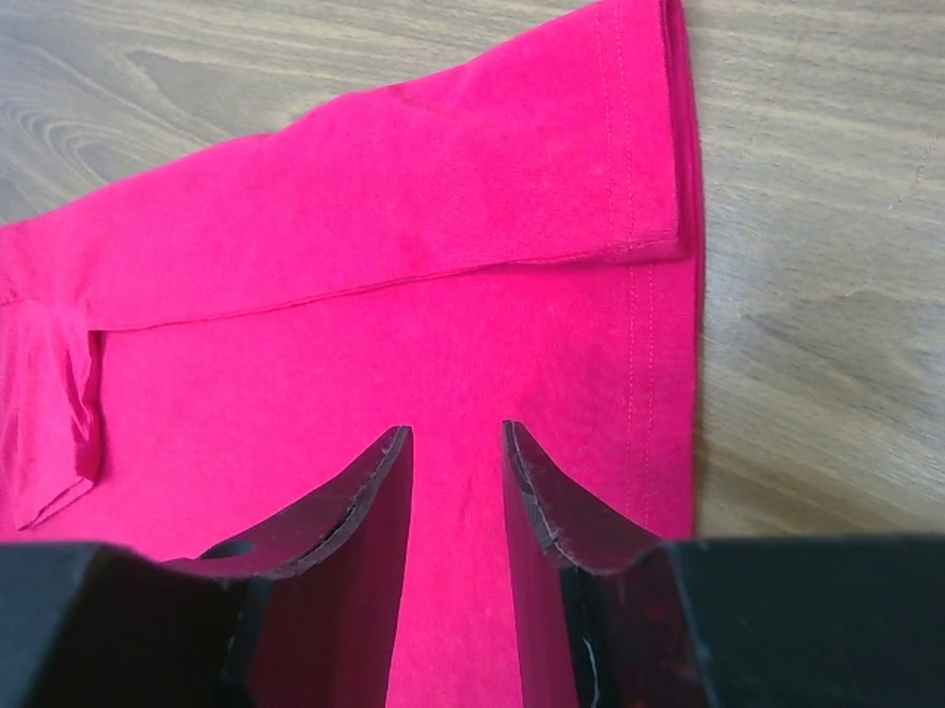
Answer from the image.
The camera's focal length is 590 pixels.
Question: gap between jaw tips and the cloth at <458, 251> (m)?
Answer: Distance from the claw tips to the cloth at <458, 251> is estimated at 0.101 m.

